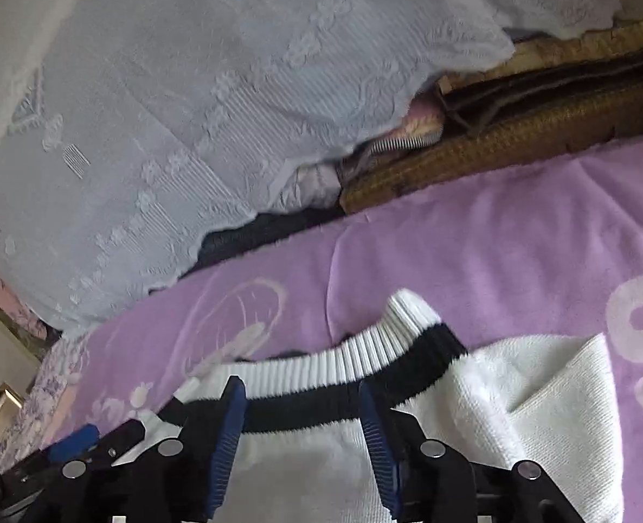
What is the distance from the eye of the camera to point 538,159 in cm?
33.9

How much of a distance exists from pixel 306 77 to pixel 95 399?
549 millimetres

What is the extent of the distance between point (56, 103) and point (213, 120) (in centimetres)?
37.5

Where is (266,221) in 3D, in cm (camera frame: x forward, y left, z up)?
(54.7, 9.0, 6.8)

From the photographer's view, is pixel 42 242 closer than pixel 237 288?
No

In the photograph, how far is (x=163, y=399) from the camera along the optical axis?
32.4 centimetres

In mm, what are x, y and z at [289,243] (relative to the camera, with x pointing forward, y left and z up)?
(411, 39, 22)

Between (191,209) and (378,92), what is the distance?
1.201 feet

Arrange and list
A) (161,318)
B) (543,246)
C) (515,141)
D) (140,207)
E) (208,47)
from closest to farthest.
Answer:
(543,246) → (515,141) → (208,47) → (161,318) → (140,207)

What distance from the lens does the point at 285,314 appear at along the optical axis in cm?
29.2

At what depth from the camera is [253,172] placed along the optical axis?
479 mm

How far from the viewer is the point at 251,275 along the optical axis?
397 mm

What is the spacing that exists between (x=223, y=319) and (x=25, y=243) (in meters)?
0.755

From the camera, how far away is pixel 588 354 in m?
0.114

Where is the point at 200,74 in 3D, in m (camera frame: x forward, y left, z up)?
(0.403, 0.165, 0.273)

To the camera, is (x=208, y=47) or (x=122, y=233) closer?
(x=208, y=47)

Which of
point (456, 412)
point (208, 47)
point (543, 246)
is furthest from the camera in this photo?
point (208, 47)

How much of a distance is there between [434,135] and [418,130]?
0.027 metres

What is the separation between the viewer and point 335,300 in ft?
0.865

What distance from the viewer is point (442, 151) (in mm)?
390

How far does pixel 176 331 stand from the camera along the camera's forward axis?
416 millimetres

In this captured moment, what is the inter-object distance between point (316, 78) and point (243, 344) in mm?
317

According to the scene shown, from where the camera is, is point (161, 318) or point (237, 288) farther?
point (161, 318)
